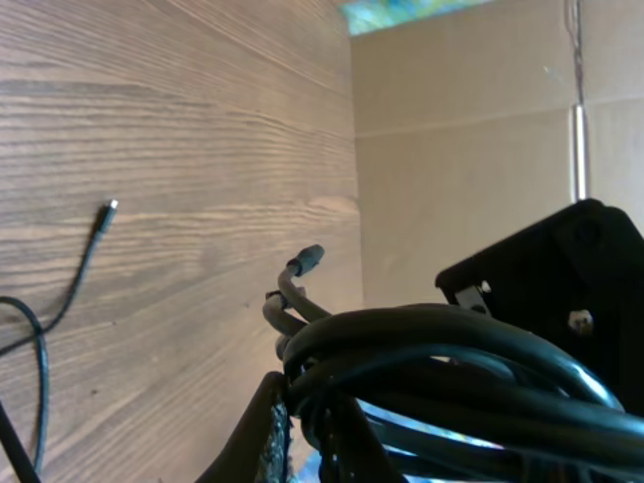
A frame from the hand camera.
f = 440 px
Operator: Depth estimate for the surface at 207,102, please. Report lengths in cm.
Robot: 49.5 cm
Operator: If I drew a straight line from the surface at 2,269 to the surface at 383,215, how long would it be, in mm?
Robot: 755 mm
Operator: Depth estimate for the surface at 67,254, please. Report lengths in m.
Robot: 0.336 m
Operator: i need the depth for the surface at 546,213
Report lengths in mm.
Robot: 833 mm
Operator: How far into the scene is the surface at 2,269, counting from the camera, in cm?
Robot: 29.2 cm
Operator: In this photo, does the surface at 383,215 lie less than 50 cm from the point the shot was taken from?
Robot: No
